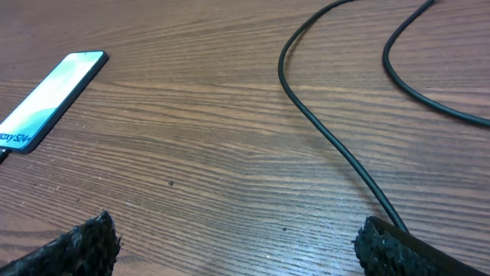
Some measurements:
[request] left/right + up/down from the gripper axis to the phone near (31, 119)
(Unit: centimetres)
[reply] 24 left, then 3 down
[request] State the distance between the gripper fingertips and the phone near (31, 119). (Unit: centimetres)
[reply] 31
